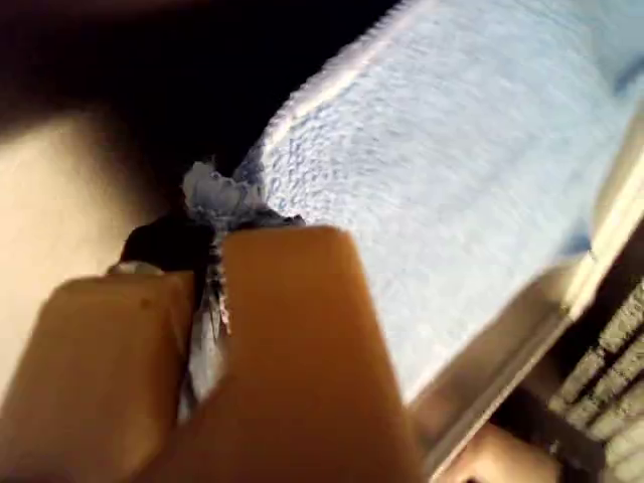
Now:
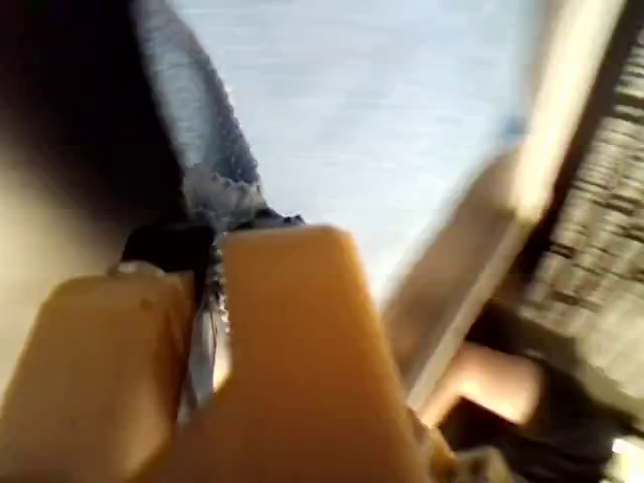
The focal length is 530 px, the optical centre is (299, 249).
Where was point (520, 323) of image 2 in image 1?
[546, 415]
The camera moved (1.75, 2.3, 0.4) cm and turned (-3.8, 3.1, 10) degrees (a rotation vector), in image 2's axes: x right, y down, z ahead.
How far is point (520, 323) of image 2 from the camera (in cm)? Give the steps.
Same point in image 1: (546, 415)
Lens distortion: small
Corrected for the turn = (546, 415) rotated by (3.8, -3.1, -10) degrees = (529, 333)
Parallax in y = 333 - 323 = 10 px
Pixels from centre = 333 - 249 = 84 px
Depth = (focal length · move down - pixels from centre · move ahead) / parallax = (530 · 2.3 - 84 · 0.4) / 10 = (1219 - 33.6) / 10 = 1185.4 / 10 = 118.5 cm
